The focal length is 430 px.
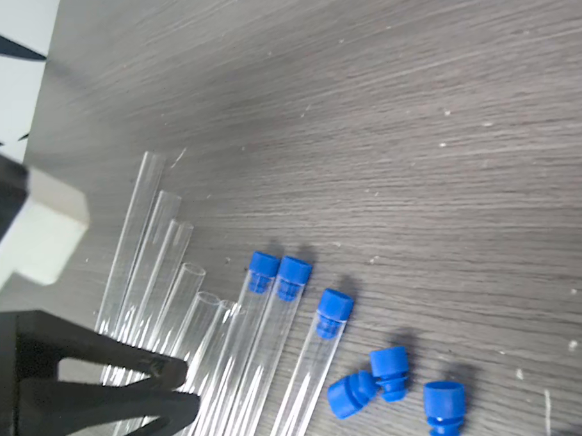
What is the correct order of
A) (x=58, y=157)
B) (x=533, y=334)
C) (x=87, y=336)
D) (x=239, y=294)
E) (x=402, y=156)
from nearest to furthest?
(x=533, y=334), (x=402, y=156), (x=87, y=336), (x=239, y=294), (x=58, y=157)

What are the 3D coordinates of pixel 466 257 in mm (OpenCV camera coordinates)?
(74, 15, 170)

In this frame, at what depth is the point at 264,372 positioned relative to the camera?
249 millimetres

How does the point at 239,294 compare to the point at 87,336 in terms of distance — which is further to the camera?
the point at 239,294

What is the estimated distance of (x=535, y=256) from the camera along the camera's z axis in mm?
148

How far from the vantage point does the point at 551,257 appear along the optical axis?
14.4 cm

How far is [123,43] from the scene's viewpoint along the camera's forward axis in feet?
1.753

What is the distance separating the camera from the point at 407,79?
8.57 inches

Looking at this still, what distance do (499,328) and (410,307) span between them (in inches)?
1.69

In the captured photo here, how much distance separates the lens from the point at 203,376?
29.0 cm

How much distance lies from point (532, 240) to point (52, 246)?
0.173 meters

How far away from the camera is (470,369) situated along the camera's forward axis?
0.158 m

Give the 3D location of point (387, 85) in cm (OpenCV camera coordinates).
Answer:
(5.2, -6.5, 22.7)

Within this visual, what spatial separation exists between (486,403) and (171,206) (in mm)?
286

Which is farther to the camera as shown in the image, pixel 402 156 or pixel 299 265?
pixel 299 265

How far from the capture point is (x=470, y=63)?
19.1 centimetres

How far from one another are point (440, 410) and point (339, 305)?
7.0cm

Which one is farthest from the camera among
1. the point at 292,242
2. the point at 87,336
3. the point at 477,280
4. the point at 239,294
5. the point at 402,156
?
the point at 239,294

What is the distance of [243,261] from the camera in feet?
0.941

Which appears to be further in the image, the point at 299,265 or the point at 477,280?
the point at 299,265

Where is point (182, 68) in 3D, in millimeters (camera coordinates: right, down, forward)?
(-89, -120, 414)

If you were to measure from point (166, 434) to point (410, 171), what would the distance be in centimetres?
17.0

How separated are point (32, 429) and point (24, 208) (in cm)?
8.3
